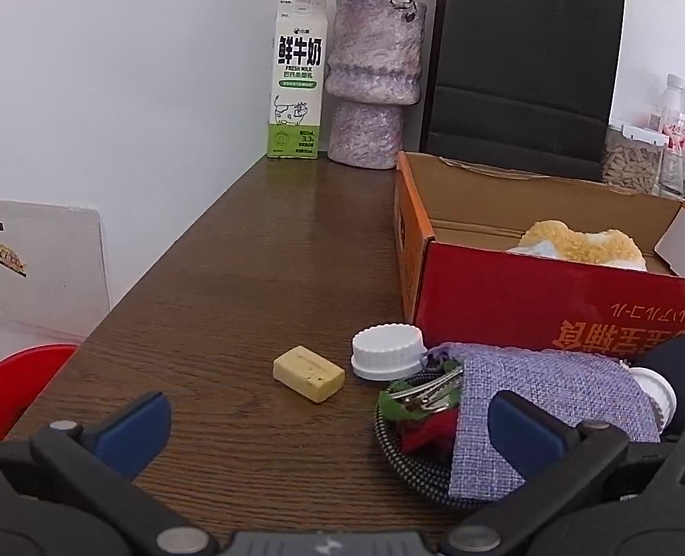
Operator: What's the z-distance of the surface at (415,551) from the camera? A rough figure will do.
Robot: 6 cm
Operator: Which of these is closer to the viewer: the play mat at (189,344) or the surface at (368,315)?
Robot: The camera can't see the play mat from here.
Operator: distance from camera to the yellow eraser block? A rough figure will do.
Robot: 25 cm
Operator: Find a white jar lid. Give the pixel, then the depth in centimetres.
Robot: (388,353), 25 cm
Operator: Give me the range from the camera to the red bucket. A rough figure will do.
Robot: 88 cm
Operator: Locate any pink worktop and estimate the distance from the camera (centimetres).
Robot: This photo doesn't show any pink worktop.
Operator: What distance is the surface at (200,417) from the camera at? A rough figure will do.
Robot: 23 cm
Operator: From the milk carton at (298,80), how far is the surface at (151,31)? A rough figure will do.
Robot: 30 cm
